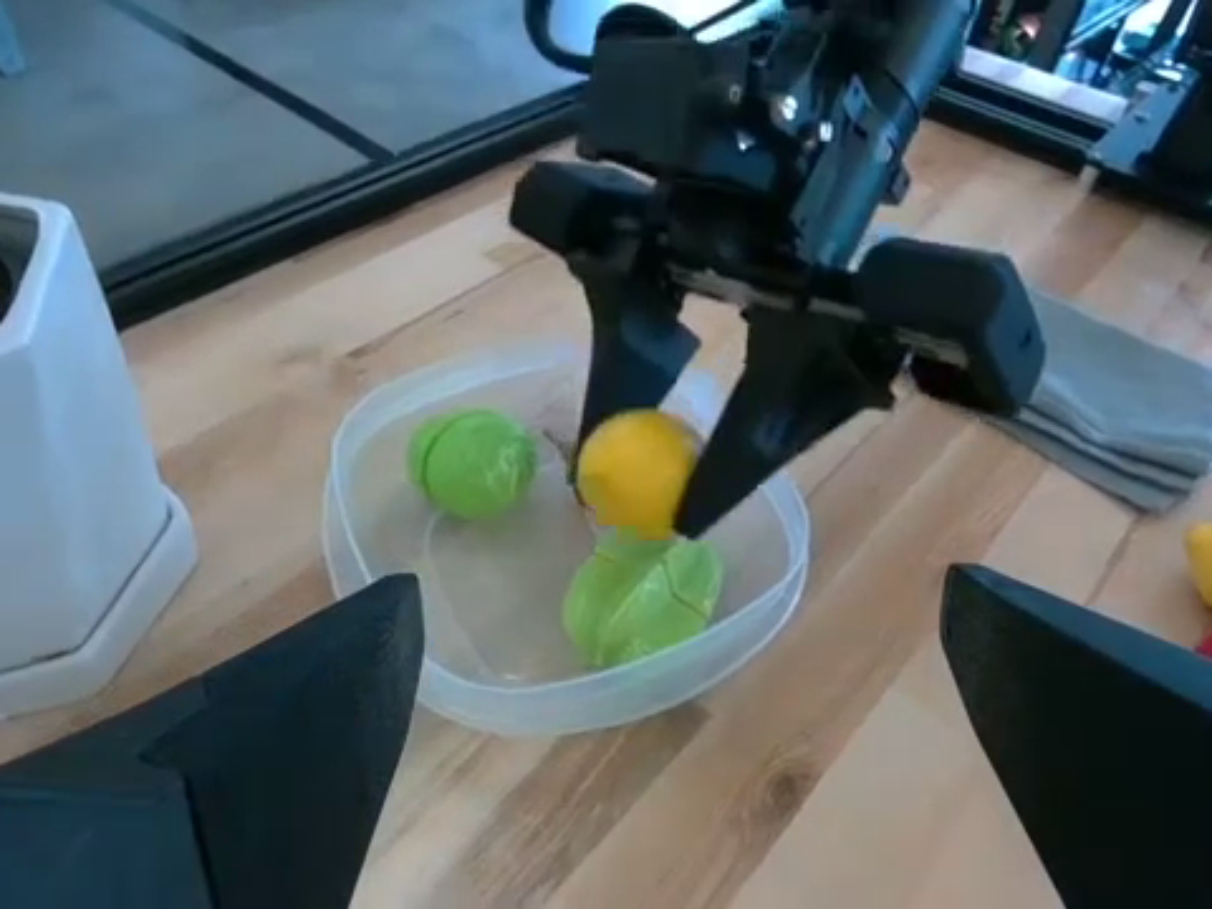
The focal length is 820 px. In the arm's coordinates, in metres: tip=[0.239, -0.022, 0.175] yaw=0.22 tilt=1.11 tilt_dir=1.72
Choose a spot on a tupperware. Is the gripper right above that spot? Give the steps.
Tupperware: at (374, 481)
Spot straight below the gripper: below the picture
Gap right in the picture ≈ -0.087 m
Gap up in the picture ≈ 0.174 m
Picture right, in the arm's axes = (cos(yaw), sin(yaw)) = (cos(0.22), sin(0.22)) = (0.976, 0.218)
Picture up, in the arm's axes = (-sin(yaw), cos(yaw)) = (-0.218, 0.976)
Move = gap right * picture right + gap up * picture up = -0.087 * (0.976, 0.218) + 0.174 * (-0.218, 0.976) = (-0.123, 0.151) m
New position = tip + move = (0.239, -0.022) + (-0.123, 0.151) = (0.116, 0.129) m
Distance to move = sqrt((-0.123)^2 + 0.151^2) = 0.195 m
Lined up (within 0.02 m)? 0.195 >= 0.02, so no
